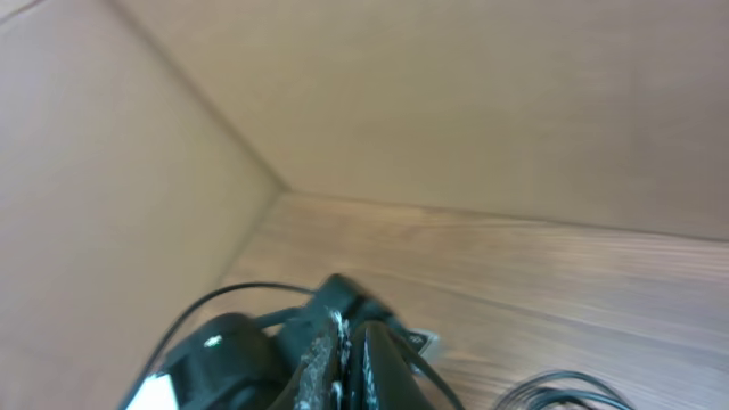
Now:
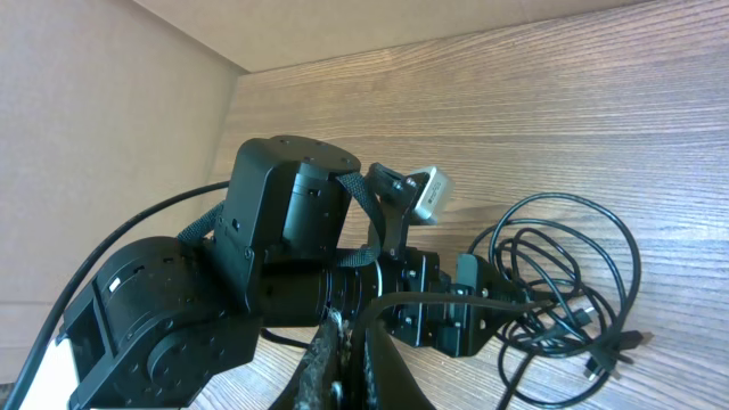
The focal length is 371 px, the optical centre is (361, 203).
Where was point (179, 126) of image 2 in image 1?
[220, 221]
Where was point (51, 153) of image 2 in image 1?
[112, 216]
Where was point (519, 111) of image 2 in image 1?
[522, 287]
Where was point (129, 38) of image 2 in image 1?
[211, 144]
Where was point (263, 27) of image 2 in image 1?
[323, 166]
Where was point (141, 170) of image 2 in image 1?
[175, 249]
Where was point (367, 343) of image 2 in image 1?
on the gripper
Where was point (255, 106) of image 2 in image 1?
[292, 221]
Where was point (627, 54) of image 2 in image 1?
[609, 264]
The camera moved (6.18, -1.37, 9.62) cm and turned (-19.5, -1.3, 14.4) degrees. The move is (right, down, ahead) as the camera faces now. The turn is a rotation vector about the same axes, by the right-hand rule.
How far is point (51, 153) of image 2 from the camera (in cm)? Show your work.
Same point in image 1: (112, 216)
Lens distortion: small
With the camera's turn undone = (112, 216) rotated by (19.5, 1.3, -14.4) degrees = (115, 151)
Shift in x = 115 - 51 = 64 px
Pixels from centre = 115 - 361 = -246 px
Depth = (focal length * move right - pixels from centre * move ahead) / shift = (371 * 6.18 - (-246) * 9.62) / 64 = (2292.78 - (-2366.52)) / 64 = 4659.3 / 64 = 72.8 cm
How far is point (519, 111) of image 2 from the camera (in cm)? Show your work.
Same point in image 1: (522, 287)
Lens distortion: small
With the camera's turn undone = (522, 287) rotated by (19.5, 1.3, -14.4) degrees = (532, 116)
Shift in x = 532 - 519 = 13 px
Pixels from centre = 532 - 361 = 171 px
Depth = (focal length * move right - pixels from centre * move ahead) / shift = (371 * 6.18 - 171 * 9.62) / 13 = (2292.78 - 1645.02) / 13 = 647.76 / 13 = 49.8 cm
